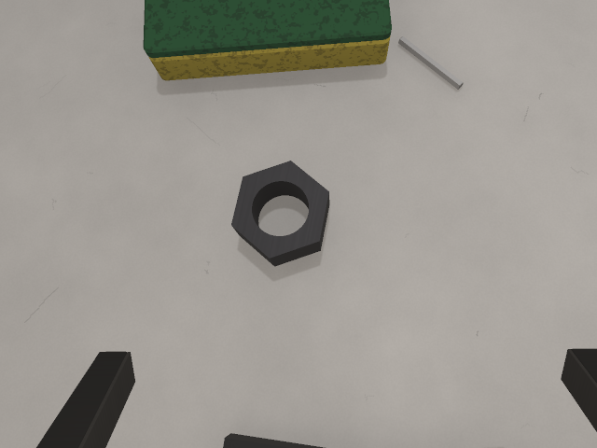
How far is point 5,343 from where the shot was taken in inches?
9.30

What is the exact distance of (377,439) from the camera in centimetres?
21.6

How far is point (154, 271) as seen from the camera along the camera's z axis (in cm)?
24.0

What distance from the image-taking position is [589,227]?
0.232 meters

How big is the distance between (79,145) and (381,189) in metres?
0.150

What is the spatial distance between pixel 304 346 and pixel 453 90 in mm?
142

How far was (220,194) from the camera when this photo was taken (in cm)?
24.8

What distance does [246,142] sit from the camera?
0.832ft

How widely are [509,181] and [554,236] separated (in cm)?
3.2

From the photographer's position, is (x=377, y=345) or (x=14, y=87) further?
(x=14, y=87)

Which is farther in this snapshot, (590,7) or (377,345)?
(590,7)

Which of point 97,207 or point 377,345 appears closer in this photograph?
point 377,345

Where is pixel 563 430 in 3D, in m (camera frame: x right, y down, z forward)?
(0.109, 0.085, 0.212)

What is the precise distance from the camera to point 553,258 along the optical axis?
230mm

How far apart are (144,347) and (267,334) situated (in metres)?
0.055

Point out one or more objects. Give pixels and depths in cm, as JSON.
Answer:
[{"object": "nut", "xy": [271, 189], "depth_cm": 23.3}]

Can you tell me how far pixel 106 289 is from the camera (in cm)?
23.9

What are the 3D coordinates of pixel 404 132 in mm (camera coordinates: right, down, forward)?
(51, -44, 249)
